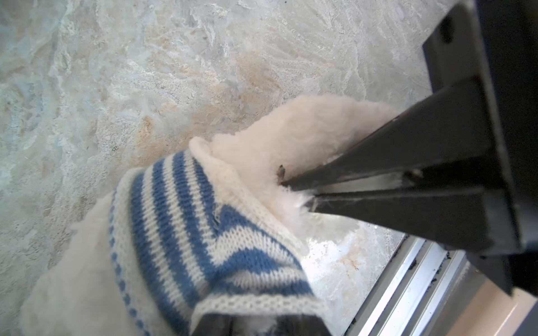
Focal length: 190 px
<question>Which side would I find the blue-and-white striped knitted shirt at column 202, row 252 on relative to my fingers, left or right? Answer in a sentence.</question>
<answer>To line up with the blue-and-white striped knitted shirt, the gripper must shift left.</answer>
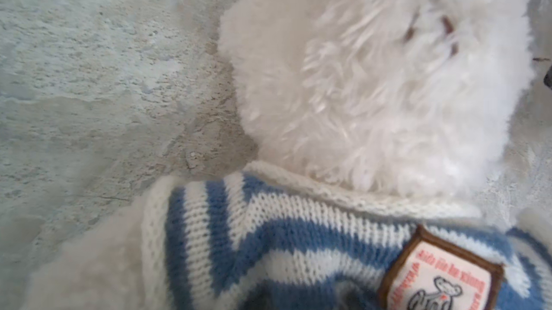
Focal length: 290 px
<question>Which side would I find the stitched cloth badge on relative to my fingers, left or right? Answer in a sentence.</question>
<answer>To line up with the stitched cloth badge, the gripper must shift right.</answer>
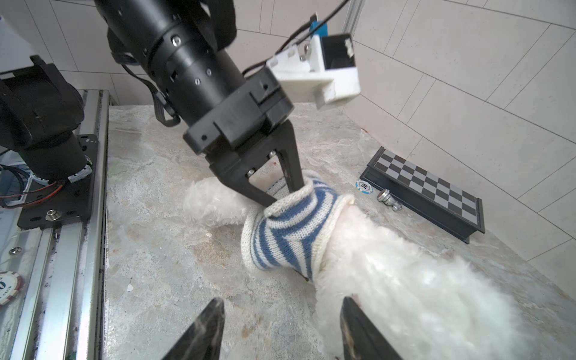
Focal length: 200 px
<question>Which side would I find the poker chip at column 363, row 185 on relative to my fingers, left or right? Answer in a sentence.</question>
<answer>To line up with the poker chip at column 363, row 185, the gripper must shift right.</answer>
